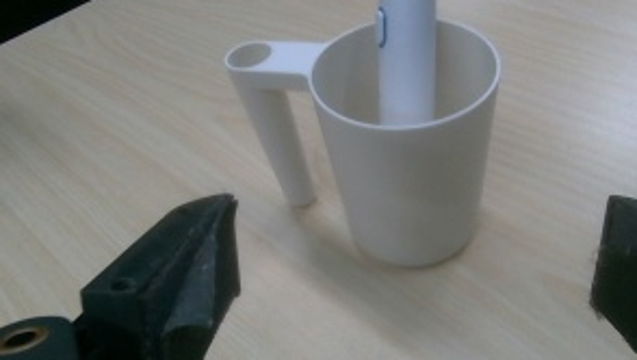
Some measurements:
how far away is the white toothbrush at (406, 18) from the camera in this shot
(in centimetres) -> 18.6 centimetres
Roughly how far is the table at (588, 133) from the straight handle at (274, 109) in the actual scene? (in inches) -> 7.6 inches
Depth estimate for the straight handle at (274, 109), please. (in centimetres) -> 21.8 centimetres
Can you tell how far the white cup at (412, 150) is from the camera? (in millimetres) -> 168 millimetres
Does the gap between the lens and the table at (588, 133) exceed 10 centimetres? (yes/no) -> yes
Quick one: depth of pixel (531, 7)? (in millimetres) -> 376 millimetres
